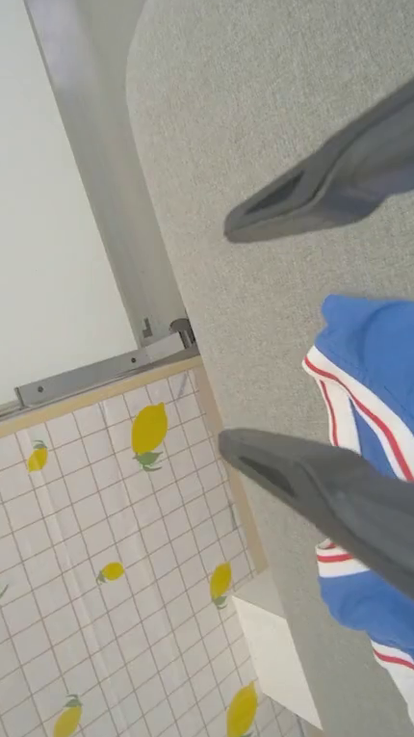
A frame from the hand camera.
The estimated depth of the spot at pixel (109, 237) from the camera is 120.0cm.
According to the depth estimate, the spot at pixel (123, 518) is 85.2cm from the camera.
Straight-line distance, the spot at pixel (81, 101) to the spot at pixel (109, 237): 34.3cm.
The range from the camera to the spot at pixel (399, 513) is 6.8cm.
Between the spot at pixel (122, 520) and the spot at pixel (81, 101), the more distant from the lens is the spot at pixel (81, 101).
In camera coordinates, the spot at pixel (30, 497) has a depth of 76.8cm.
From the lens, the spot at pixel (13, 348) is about 96.0cm away.
